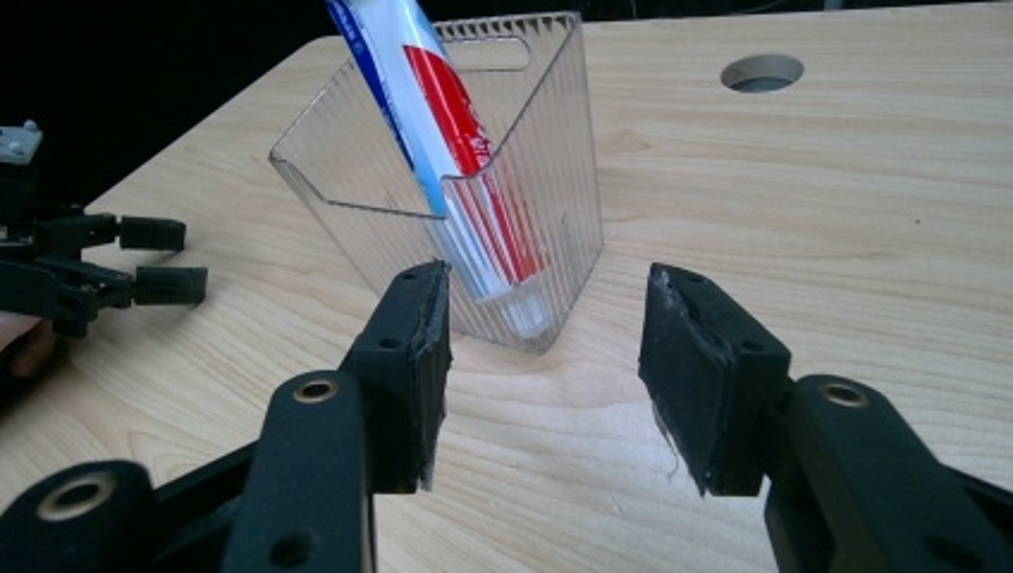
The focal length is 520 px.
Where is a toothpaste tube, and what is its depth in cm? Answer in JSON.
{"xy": [483, 237], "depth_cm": 18.2}
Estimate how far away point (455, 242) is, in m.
0.19
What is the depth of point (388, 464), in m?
0.08
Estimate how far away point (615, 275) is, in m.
0.26
